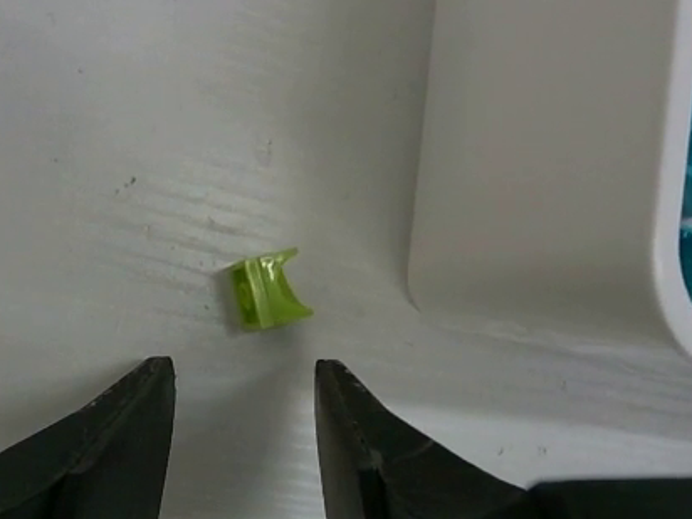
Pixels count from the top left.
Which is at a greater distance from the camera, the point at 56,143 or the point at 59,514?
the point at 56,143
Is the separation between the point at 456,84 and the camera under 30 cm? Return a boolean.
true
distance camera the point at 210,382
15.3 cm
What is the distance between the camera and the point at 220,202?
15.8 cm
Given 30 cm, is the point at 108,373 nearer the camera than that? Return a boolean.
true
From the camera, how far is the point at 405,319?
17.3 cm
